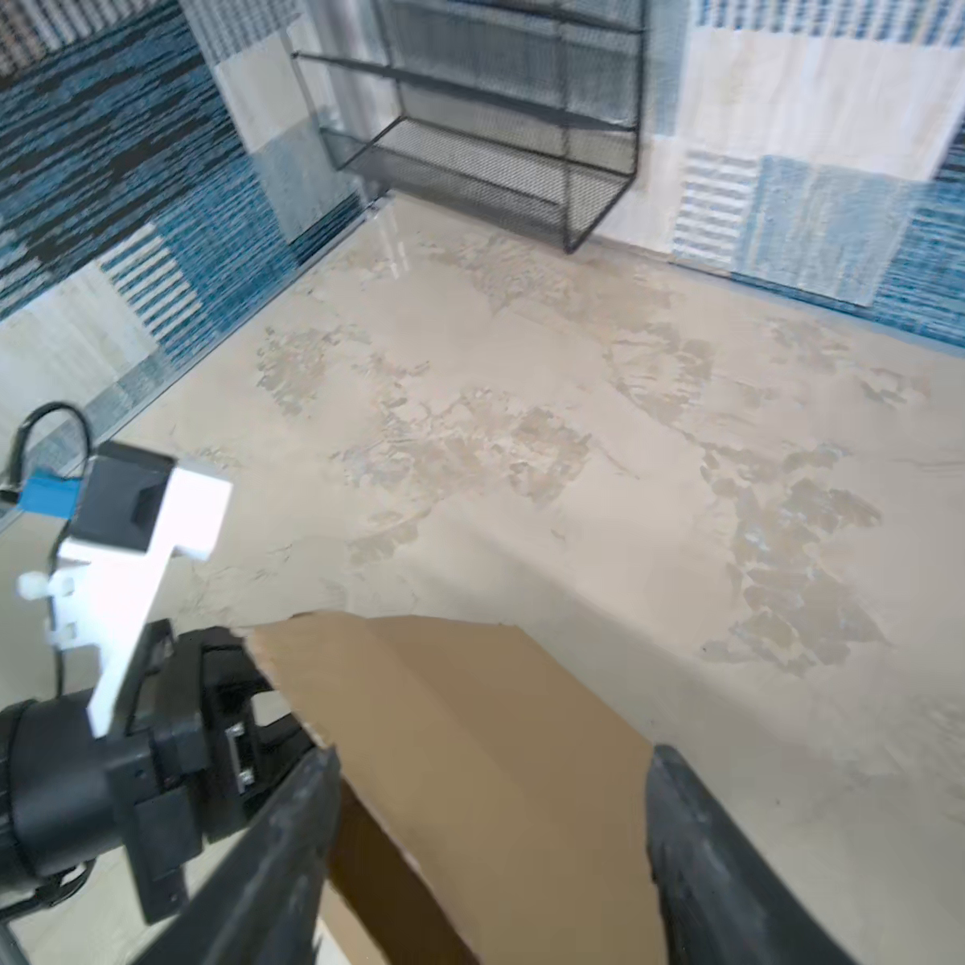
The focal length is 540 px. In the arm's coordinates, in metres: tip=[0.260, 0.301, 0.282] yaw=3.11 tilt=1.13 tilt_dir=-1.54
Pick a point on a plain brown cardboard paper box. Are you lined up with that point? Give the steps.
Plain brown cardboard paper box: pixel (474, 758)
Spot straight below the gripper: (520, 843)
Error right in the image ≈ -0.016 m
Error up in the image ≈ 0.026 m
Image right, in the arm's axes = (cos(yaw), sin(yaw)) = (cos(3.11), sin(3.11)) = (-1.000, 0.032)
Image up, in the arm's axes = (-sin(yaw), cos(yaw)) = (-0.032, -1.000)
Move = error right × image right + error up × image up = -0.016 × (-1.000, 0.032) + 0.026 × (-0.032, -1.000) = (0.015, -0.027) m
New position = tip + move = (0.260, 0.301) + (0.015, -0.027) = (0.275, 0.274) m
Distance to move = √(0.015² + (-0.027)²) = 0.031 m
Lined up (within 0.02 m)? 0.031 ≥ 0.02, so no
